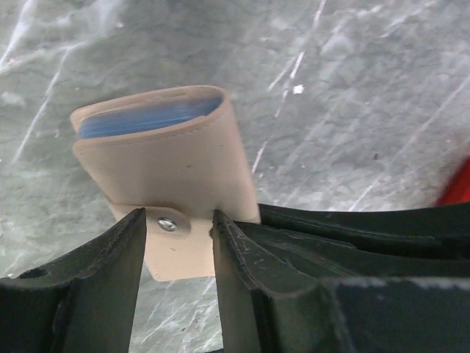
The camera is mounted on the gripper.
1. How far away from the viewer does the card holder at pixel (x=158, y=148) sit? Give it in centimeters. Answer in a sentence.
The camera is 12.4 cm from the card holder at pixel (x=158, y=148).
2. Measure the sideways offset of the card holder at pixel (x=158, y=148) from the jaws. Give it in centimeters. Tell me briefly.
Something like 0.7 cm left.
